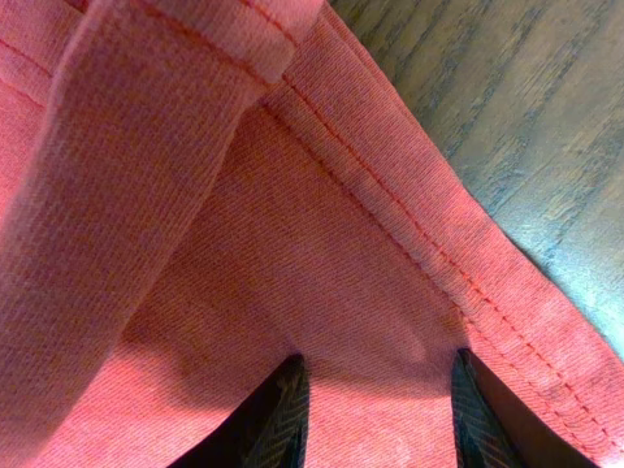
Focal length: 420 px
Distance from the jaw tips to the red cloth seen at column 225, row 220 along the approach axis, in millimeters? That'd be 6 mm.
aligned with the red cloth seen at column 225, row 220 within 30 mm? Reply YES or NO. NO.
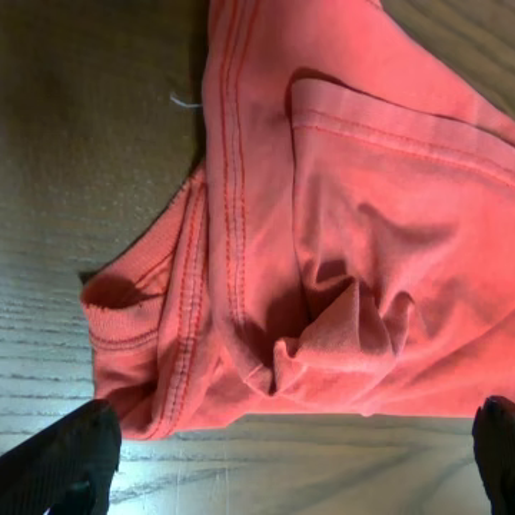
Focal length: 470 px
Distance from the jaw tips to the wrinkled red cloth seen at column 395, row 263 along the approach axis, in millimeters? That'd be 107 mm.
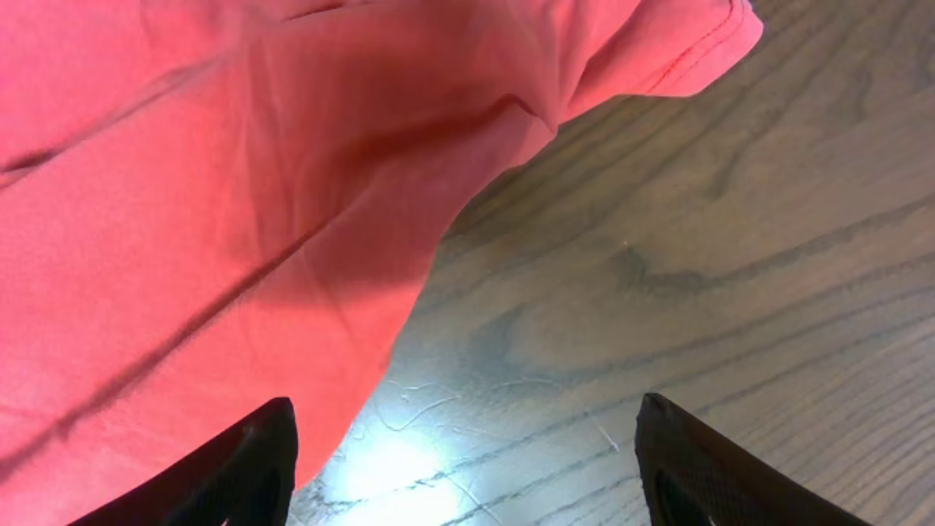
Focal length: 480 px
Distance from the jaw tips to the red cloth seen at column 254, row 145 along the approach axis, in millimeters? That'd be 125 mm.
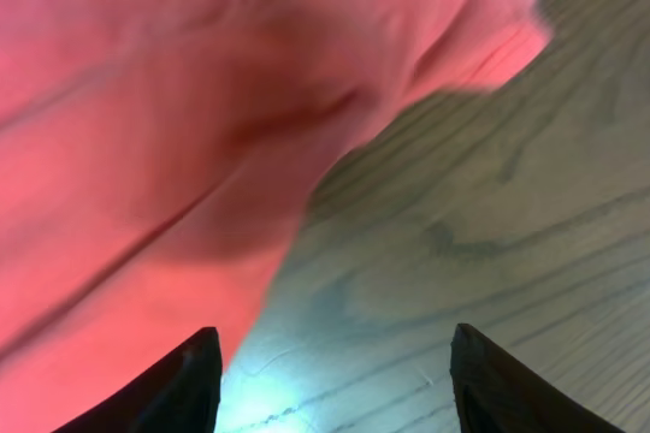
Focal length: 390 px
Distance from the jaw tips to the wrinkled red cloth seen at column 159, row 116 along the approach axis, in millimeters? That'd be 127 mm.
